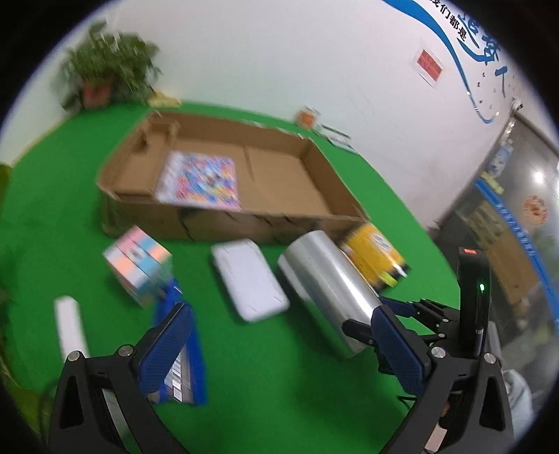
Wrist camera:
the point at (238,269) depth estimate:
27.9 cm
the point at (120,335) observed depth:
18.1 cm
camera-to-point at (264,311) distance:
25.7 cm
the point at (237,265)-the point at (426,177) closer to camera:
The point at (237,265)
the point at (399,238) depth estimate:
56.5 cm
